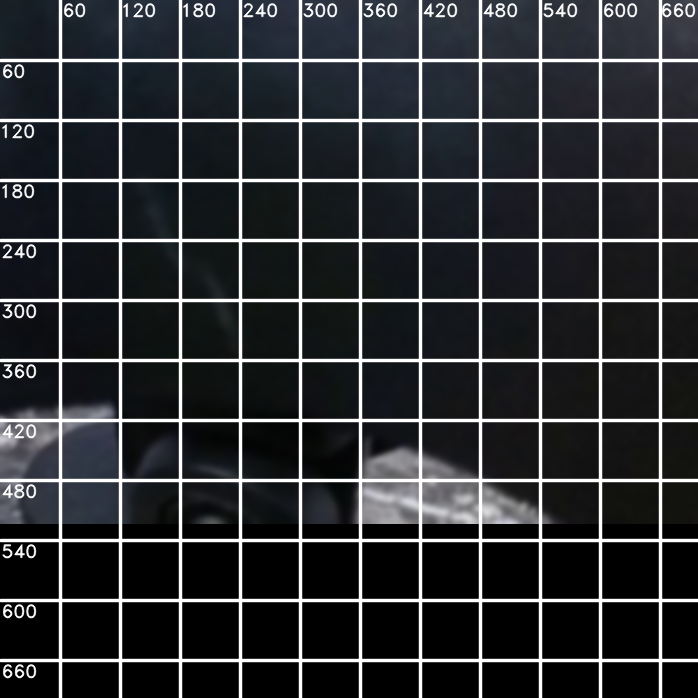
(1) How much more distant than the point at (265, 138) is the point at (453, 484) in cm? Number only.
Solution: 30.3
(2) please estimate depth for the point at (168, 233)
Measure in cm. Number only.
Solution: 5.0
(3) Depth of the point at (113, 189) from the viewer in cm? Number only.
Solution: 4.8
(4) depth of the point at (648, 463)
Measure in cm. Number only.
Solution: 4.7
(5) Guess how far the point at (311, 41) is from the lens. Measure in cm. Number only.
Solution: 4.5
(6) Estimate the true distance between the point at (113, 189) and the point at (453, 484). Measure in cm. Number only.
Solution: 33.1
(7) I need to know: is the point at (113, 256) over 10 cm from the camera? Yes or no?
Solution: No.
